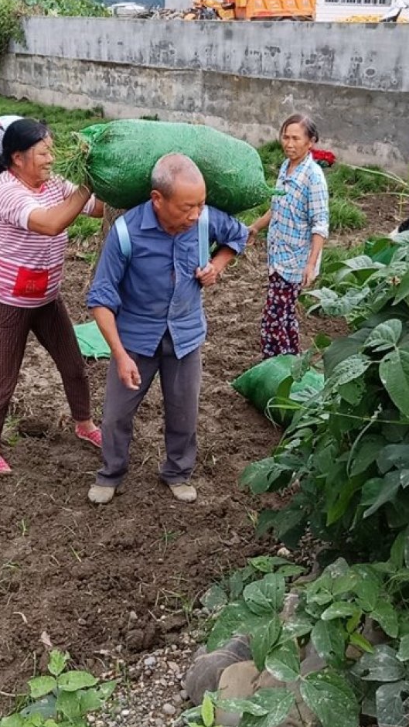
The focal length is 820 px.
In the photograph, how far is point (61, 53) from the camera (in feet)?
51.1

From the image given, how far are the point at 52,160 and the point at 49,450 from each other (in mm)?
1484

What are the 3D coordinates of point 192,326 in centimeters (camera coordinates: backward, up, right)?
(-331, 15, -5)

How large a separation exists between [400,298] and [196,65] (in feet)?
33.9

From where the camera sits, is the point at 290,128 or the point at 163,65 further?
the point at 163,65

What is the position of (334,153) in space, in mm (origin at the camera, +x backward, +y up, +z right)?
(-9126, 2359, 1460)

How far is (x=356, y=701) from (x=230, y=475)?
204 centimetres

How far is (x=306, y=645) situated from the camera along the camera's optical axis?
2244 millimetres

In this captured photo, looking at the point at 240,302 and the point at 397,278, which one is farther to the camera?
the point at 240,302

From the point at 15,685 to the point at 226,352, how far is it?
114 inches

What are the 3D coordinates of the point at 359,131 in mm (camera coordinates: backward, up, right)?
(-8794, 2518, 1684)

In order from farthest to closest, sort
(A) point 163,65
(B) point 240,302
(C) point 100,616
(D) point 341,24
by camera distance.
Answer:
(A) point 163,65 → (D) point 341,24 → (B) point 240,302 → (C) point 100,616

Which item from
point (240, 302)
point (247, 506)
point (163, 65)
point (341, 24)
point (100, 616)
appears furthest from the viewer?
point (163, 65)

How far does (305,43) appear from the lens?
30.9ft

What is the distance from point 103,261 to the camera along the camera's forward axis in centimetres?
306

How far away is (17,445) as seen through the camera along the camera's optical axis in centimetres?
407

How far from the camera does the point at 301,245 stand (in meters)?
4.33

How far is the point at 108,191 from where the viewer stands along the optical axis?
3029 millimetres

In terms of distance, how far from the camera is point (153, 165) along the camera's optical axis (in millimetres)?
2976

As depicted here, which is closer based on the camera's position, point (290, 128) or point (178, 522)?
point (178, 522)

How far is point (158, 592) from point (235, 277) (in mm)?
3887

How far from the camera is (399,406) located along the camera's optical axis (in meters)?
1.93

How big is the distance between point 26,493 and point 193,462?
2.48 ft
